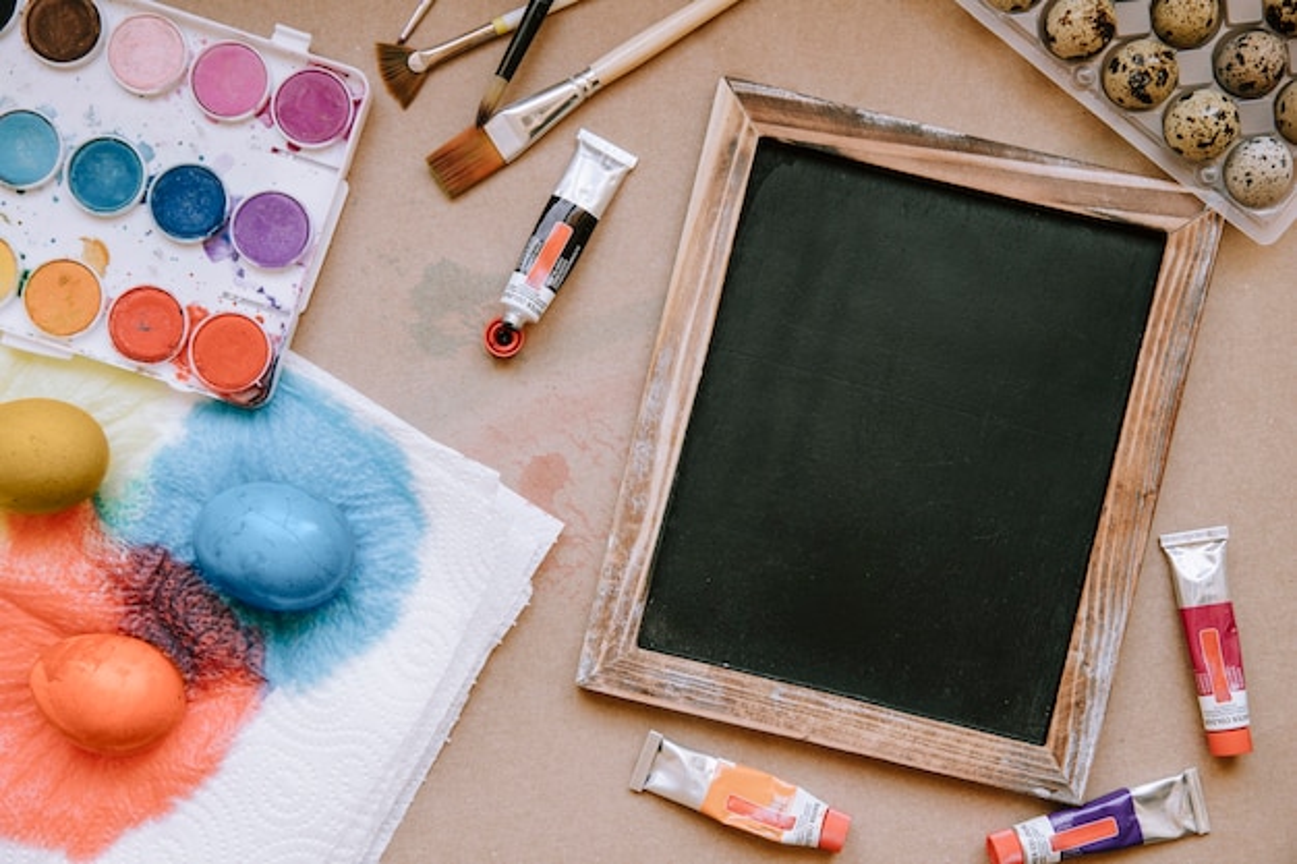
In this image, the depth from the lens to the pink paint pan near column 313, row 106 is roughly 67.0 centimeters.
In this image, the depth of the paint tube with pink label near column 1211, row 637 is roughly 68.9 centimeters.
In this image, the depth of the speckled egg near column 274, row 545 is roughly 64.0 centimeters.
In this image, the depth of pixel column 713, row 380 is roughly 67.7 centimeters.
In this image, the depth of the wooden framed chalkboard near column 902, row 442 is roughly 67.9 centimeters.
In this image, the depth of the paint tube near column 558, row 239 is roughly 67.2 centimeters.
